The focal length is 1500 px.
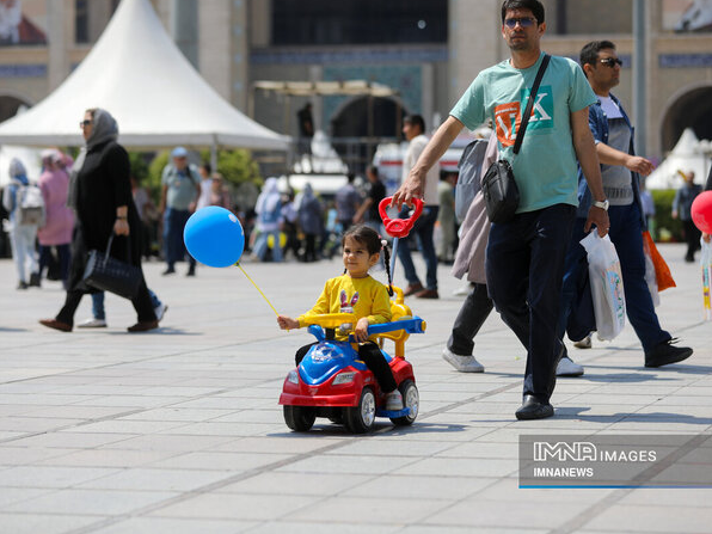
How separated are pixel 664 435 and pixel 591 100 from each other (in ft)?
5.14

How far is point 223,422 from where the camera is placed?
6584mm

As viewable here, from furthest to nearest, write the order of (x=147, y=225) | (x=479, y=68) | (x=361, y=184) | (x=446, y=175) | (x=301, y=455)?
(x=479, y=68) > (x=361, y=184) > (x=147, y=225) > (x=446, y=175) > (x=301, y=455)

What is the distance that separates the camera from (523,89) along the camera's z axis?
664cm

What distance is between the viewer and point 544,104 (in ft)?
21.7

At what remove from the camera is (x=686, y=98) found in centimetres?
5017

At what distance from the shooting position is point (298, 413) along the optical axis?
20.4 ft

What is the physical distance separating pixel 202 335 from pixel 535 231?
5.06 metres

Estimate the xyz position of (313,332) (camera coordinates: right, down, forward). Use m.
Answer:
(-0.18, 0.27, 6.21)

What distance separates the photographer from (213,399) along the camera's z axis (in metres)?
7.38

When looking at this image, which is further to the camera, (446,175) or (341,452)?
(446,175)

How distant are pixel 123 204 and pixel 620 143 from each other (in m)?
4.28

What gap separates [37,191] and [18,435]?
12152 mm

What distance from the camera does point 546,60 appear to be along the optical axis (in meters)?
6.65

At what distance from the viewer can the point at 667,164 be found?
39420 mm

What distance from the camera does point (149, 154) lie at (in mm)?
51445

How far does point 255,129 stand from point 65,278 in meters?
9.20

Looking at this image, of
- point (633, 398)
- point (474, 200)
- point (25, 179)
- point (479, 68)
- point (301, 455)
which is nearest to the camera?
point (301, 455)

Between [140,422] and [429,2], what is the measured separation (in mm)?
53731

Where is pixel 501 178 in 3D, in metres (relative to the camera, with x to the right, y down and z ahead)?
(0.63, -0.39, 6.57)

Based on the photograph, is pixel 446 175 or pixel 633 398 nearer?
pixel 633 398

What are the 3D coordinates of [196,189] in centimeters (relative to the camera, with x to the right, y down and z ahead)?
(-230, -112, 2164)

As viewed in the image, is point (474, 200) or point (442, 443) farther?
point (474, 200)
